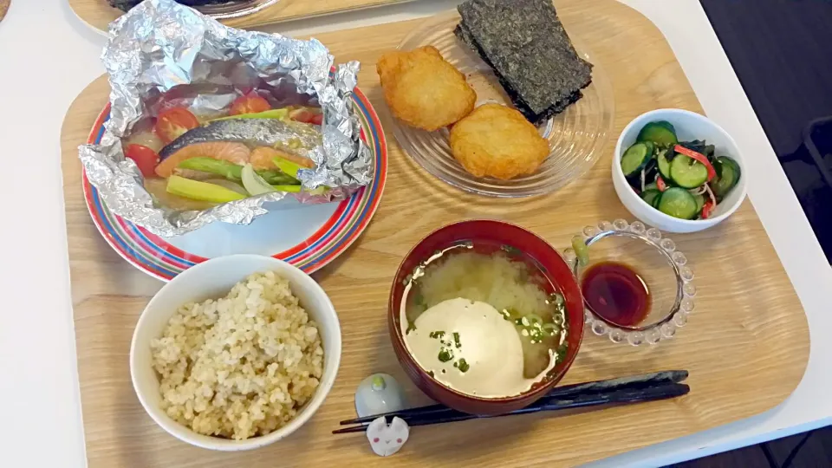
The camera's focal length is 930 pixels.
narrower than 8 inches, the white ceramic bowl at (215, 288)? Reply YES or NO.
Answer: YES
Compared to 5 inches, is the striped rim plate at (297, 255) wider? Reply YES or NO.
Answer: YES
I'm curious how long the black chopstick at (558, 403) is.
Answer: 8.5 inches
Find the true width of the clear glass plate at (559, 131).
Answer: 6.4 inches
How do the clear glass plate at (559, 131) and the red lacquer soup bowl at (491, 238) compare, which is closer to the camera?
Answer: the red lacquer soup bowl
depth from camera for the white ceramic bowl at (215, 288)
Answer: 21.6 inches
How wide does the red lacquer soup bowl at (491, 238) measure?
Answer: 4.5 inches
